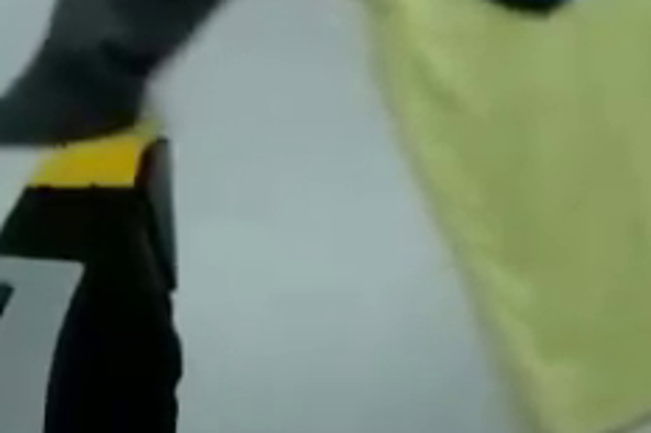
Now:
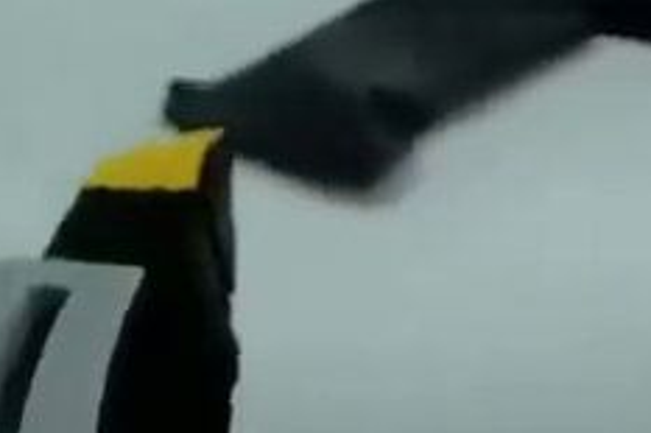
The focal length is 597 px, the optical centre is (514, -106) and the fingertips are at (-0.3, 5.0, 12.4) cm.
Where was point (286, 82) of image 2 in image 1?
[53, 71]
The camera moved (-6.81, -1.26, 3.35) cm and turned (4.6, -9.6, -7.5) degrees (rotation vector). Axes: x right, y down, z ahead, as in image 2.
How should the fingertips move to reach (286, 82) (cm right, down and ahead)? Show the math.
In image 1: (53, 71)
Lens distortion: too large to triangulate
Depth by eye ≈ 24.1 cm
Right of the camera ≈ -10.1 cm
Down from the camera ≈ 8.3 cm
From the fingertips = (right, down, depth) − fingertips = (-10.1, 8.3, 24.1) − (-0.3, 5.0, 12.4) = (-9.8, 3.3, 11.7) cm
Between the fingers? no
